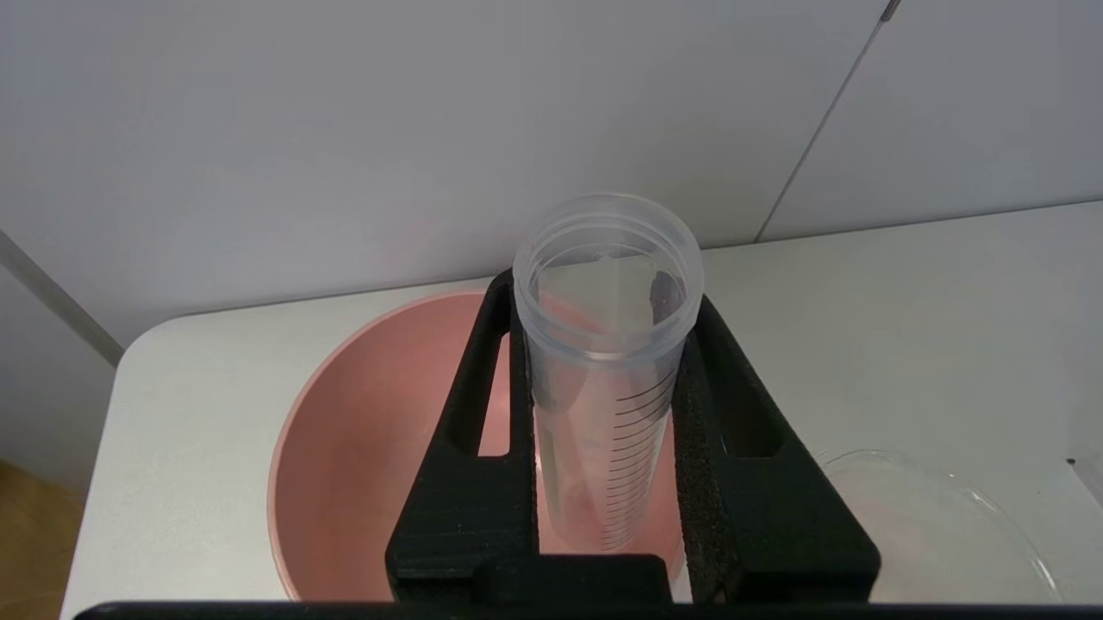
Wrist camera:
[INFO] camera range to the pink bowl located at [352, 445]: 0.233 m
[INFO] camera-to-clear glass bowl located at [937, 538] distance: 0.275 m
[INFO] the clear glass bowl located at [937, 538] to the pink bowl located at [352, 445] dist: 0.287 m
